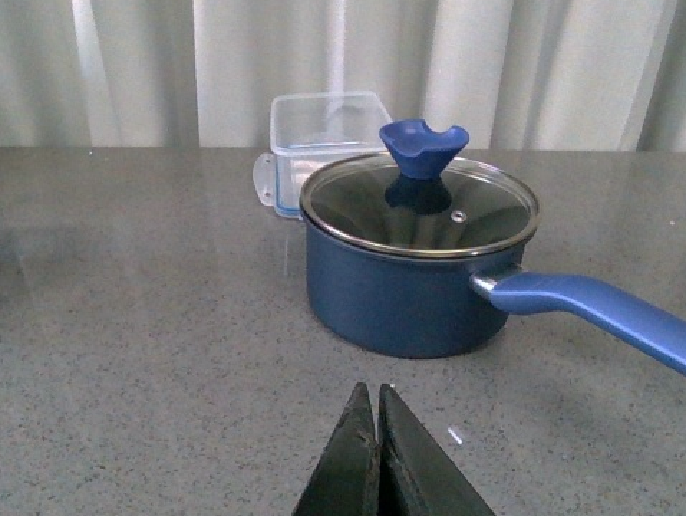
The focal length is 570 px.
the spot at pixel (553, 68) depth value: 757 mm.
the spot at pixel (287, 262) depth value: 510 mm.
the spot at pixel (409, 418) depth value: 90 mm.
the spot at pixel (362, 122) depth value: 773 mm.
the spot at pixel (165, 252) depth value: 520 mm.
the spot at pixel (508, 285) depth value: 345 mm.
